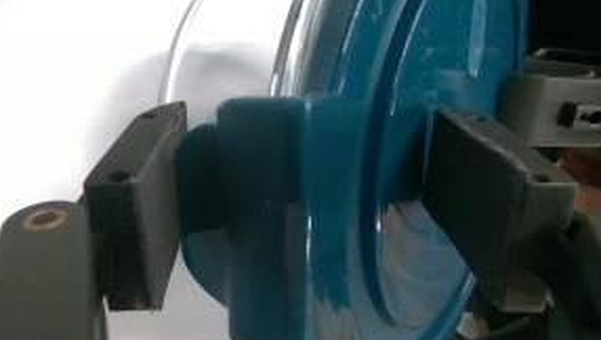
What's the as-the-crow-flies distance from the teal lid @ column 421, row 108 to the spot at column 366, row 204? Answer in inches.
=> approximately 1 in
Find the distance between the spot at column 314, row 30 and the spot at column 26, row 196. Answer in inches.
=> approximately 4 in
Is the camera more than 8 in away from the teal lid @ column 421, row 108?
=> no
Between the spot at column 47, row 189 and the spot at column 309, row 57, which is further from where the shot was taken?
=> the spot at column 47, row 189
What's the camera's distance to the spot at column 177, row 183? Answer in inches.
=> approximately 4 in
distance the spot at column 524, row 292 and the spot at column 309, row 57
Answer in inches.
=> approximately 2 in
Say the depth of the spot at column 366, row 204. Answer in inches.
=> approximately 4 in
